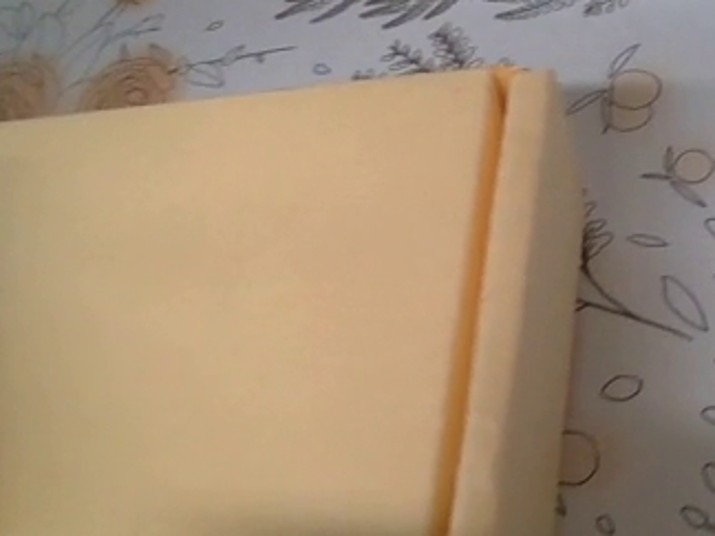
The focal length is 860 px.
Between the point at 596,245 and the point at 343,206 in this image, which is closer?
the point at 343,206

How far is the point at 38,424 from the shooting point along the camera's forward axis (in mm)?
127

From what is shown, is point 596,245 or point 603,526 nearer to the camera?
point 603,526

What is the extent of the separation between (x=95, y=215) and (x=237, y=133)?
0.026 metres

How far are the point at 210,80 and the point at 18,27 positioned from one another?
0.073m

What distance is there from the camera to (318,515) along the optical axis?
0.102 meters

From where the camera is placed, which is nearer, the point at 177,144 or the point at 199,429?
the point at 199,429

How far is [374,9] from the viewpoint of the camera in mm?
193

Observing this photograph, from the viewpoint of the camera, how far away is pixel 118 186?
0.139 m

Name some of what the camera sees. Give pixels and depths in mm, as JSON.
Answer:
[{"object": "top panel", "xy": [144, 356], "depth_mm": 123}]

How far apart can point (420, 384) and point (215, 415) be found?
0.094 feet

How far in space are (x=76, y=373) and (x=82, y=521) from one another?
22mm

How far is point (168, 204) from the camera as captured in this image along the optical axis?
133 millimetres

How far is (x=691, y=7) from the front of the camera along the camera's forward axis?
159mm

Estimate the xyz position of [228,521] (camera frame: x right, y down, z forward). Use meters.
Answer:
(-0.016, 0.031, 0.107)

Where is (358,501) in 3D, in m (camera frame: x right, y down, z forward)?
(0.000, 0.027, 0.101)

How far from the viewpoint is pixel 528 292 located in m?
0.108

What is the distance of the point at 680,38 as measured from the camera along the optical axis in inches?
6.16
